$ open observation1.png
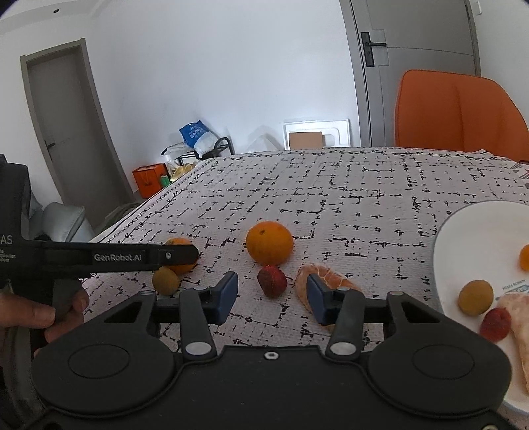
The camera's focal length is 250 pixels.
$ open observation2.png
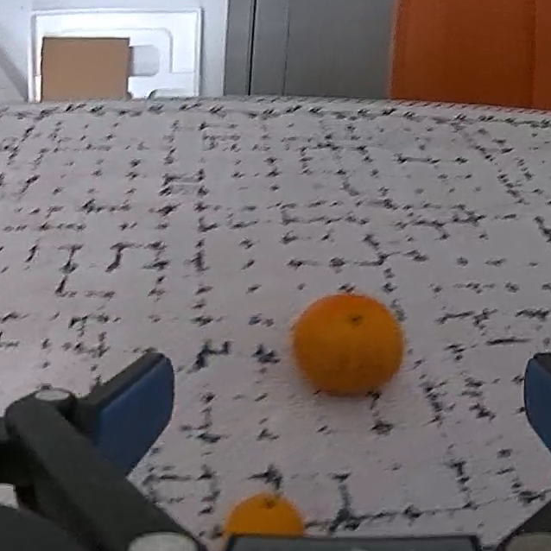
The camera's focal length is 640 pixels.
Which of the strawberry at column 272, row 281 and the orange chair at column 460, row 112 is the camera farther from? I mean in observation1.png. Seen from the camera, of the strawberry at column 272, row 281 and the orange chair at column 460, row 112 the further one is the orange chair.
